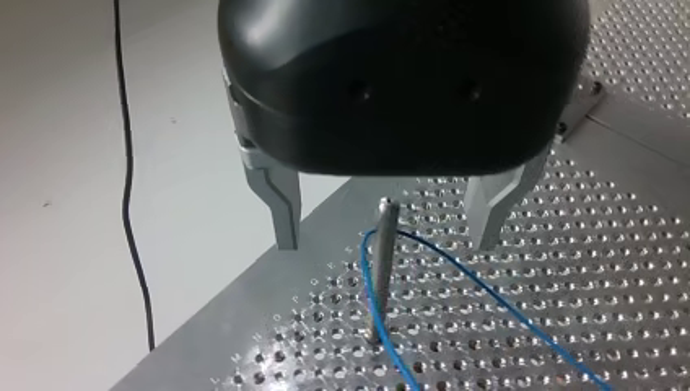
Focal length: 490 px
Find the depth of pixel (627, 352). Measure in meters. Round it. Somewhere near 0.36 m.
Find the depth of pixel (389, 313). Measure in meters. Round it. Somewhere near 0.38 m.
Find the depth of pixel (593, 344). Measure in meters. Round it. Somewhere near 0.36 m.
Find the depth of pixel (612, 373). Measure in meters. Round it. Somewhere near 0.35 m.
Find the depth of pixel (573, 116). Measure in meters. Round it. Somewhere near 0.50 m.
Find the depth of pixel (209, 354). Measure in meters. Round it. Somewhere near 0.36 m.
